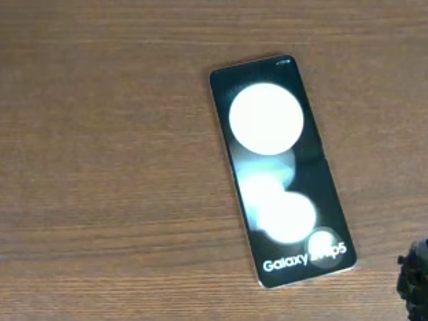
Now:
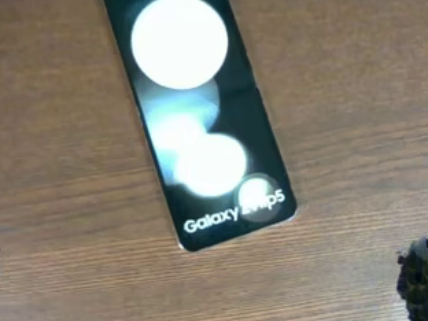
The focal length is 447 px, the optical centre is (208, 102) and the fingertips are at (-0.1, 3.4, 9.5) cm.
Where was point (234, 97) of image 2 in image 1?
[307, 165]
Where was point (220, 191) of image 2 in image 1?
[293, 239]
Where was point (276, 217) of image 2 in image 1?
[338, 265]
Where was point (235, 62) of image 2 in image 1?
[308, 137]
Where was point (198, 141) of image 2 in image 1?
[277, 197]
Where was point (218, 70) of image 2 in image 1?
[295, 142]
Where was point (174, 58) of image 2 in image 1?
[262, 130]
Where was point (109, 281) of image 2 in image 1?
[198, 308]
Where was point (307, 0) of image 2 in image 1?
[366, 94]
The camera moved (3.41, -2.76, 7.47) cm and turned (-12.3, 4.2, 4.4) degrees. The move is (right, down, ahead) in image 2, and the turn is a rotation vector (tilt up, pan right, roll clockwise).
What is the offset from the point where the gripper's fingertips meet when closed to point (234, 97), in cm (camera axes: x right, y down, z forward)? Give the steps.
Match in image 1: (307, 165)
Lens distortion: small
Corrected for the turn = (307, 165) rotated by (12.3, -4.2, -4.4) degrees = (273, 62)
Parallax in x = 273 − 234 = 39 px
Pixels from centre = 273 − 208 = 65 px
Depth = (focal length × move right − pixels from centre × move ahead) / parallax = (447 × 3.41 − 65 × 7.47) / 39 = (1524.27 − 485.55) / 39 = 1038.72 / 39 = 26.6 cm
Right of the camera = (x − centre x) × depth / focal length = (234 − 208) × 26.6 / 447 = 1.5 cm
Down from the camera = (y − centre y) × depth / focal length = (97 − 102) × 26.6 / 447 = -0.3 cm
From the fingertips = (right, down, depth) − fingertips = (1.5, -0.3, 26.6) − (-0.1, 3.4, 9.5) = (1.6, -3.7, 17.1) cm
Between the fingers? no
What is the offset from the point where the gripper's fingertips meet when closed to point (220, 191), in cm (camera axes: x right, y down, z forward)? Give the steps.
Match in image 1: (293, 239)
Lens distortion: small
Corrected for the turn = (293, 239) rotated by (12.3, -4.2, -4.4) degrees = (263, 133)
Parallax in y = 133 − 191 = -58 px
Pixels from centre = 133 − 102 = 31 px
Depth = (focal length × move down − pixels from centre × move ahead) / parallax = (447 × (-2.76) − 31 × 7.47) / (-58) = (-1233.72 − 231.57) / (-58) = -1465.29 / (-58) = 25.3 cm
Right of the camera = (x − centre x) × depth / focal length = (220 − 208) × 25.3 / 447 = 0.7 cm
Down from the camera = (y − centre y) × depth / focal length = (191 − 102) × 25.3 / 447 = 5.0 cm
From the fingertips = (right, down, depth) − fingertips = (0.7, 5.0, 25.3) − (-0.1, 3.4, 9.5) = (0.8, 1.6, 15.8) cm
Between the fingers? no
